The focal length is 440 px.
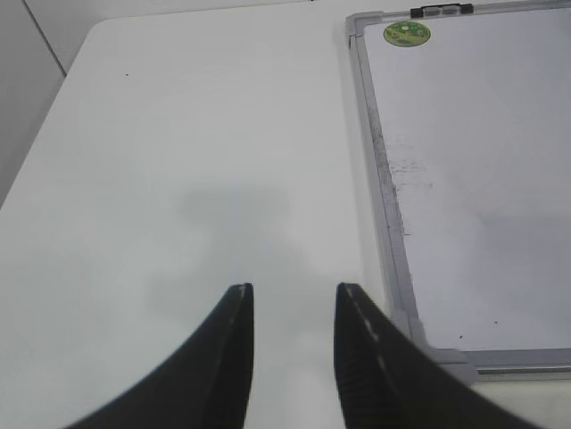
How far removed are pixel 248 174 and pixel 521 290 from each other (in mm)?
252

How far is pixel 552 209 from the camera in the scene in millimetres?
368

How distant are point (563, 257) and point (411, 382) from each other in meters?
0.330

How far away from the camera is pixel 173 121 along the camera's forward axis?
0.491 meters

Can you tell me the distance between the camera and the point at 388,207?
15.13 inches

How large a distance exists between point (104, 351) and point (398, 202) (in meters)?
0.265

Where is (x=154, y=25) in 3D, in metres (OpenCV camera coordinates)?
(-0.186, -0.247, 0.629)

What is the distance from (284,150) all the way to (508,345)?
10.17 inches

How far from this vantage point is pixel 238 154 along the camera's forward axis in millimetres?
450

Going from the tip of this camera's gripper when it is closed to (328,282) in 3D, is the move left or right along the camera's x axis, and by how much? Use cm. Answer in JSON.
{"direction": "right", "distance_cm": 3.2}

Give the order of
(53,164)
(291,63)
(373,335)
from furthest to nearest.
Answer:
(291,63), (53,164), (373,335)

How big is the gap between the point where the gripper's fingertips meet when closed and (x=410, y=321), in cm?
22.4

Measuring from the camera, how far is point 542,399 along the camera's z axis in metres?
0.285

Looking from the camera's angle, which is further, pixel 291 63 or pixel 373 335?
pixel 291 63

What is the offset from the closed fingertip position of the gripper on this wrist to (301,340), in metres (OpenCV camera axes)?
(0.009, 0.067, 0.202)

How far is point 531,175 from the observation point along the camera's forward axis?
0.392 meters

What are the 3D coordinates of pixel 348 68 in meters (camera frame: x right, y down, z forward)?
(0.075, -0.156, 0.524)

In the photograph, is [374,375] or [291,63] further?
[291,63]

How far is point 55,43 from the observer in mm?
652

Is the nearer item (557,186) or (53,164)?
(557,186)

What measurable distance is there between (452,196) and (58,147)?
40.8cm

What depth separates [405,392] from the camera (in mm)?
70

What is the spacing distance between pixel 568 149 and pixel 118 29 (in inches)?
22.85

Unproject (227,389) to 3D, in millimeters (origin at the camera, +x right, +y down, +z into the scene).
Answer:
(-10, 34, 80)

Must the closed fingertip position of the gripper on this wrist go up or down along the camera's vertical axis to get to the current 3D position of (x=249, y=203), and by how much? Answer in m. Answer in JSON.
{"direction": "up", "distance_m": 0.032}

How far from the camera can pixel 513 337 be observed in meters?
0.307

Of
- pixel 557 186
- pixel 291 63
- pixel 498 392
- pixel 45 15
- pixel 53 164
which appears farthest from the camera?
pixel 45 15
